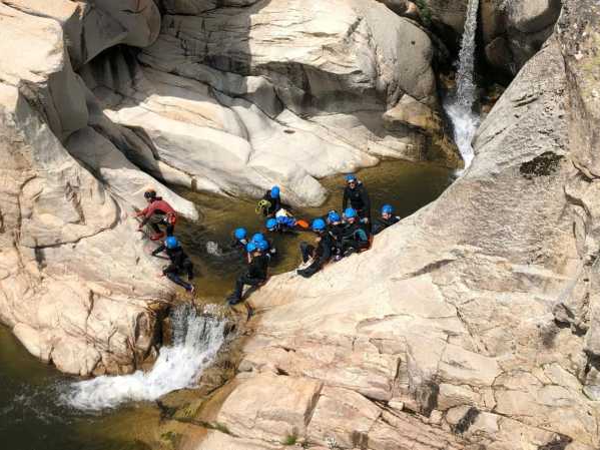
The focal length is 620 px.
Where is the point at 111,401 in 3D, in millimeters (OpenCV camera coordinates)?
(-3872, 3625, 12727)

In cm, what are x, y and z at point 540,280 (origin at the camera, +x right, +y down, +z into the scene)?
(426, 98, 1093)

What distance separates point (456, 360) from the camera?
37.1 feet

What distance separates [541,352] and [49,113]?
11975 millimetres

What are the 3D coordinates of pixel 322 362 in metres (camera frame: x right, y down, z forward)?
(0.43, 2.65, 11.94)

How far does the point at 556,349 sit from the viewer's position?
1067 centimetres

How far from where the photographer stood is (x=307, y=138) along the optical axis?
21093 millimetres

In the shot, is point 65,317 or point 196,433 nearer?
point 196,433

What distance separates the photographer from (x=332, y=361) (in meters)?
11.9

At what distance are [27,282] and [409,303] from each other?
874 centimetres

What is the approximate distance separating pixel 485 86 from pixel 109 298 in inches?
681

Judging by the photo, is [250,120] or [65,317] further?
[250,120]

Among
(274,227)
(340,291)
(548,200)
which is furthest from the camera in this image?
(274,227)

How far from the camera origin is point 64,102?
49.7 feet

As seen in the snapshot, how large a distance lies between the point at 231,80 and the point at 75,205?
8.54 meters

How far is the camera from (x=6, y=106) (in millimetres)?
13597

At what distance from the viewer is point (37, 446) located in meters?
11.9

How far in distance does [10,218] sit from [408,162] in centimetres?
1321

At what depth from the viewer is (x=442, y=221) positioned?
40.1ft

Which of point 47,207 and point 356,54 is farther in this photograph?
point 356,54

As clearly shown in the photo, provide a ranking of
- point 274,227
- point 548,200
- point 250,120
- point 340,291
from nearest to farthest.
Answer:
1. point 548,200
2. point 340,291
3. point 274,227
4. point 250,120

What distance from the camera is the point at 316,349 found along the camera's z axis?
12139 millimetres

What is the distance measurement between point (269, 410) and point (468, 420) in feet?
11.5
